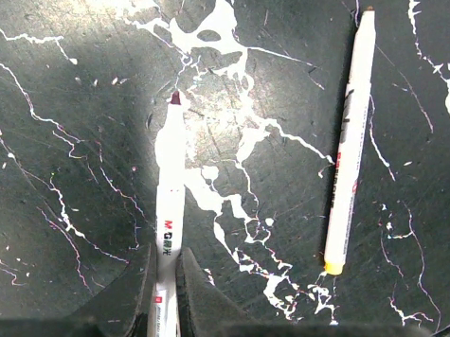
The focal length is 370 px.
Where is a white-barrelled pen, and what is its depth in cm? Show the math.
Pixel: (360, 75)
Edge pixels: (333, 273), (369, 8)
Apparent size = sqrt((369 - 333)^2 + (273 - 8)^2) = 267 px
Actual size ≈ 12.9 cm
Depth = focal length * actual size / apparent size = 370 * 12.9 / 267 = 17.9 cm
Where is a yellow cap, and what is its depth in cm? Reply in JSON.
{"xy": [334, 269], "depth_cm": 20.0}
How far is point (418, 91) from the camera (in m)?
0.178
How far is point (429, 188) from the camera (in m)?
0.202
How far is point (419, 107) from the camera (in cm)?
18.2
